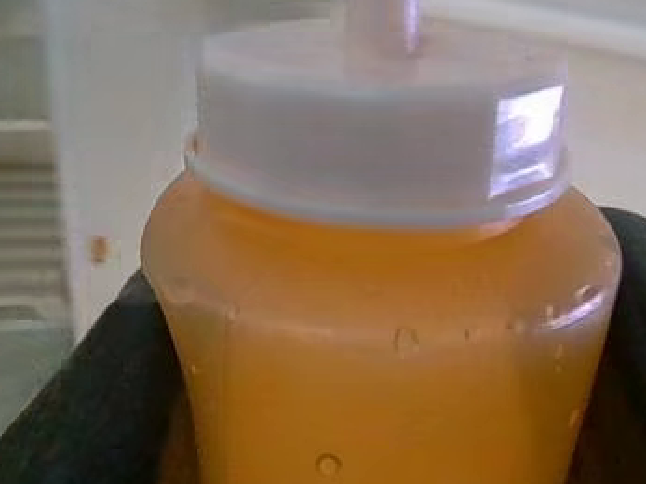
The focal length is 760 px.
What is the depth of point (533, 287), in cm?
6.3
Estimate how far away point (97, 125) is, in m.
0.322
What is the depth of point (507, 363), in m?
0.062
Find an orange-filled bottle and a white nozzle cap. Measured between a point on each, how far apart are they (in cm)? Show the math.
Orange-filled bottle: at (386, 276), depth ≈ 6.2 cm
White nozzle cap: at (376, 118), depth ≈ 5.8 cm
Offset in the image plane ≈ 1.2 cm
Depth offset = 6.2 − 5.8 = 0.4 cm
Straight-line distance = √(offset in the image plane² + depth offset²) = √(1.2² + 0.4²) = 1.3 cm
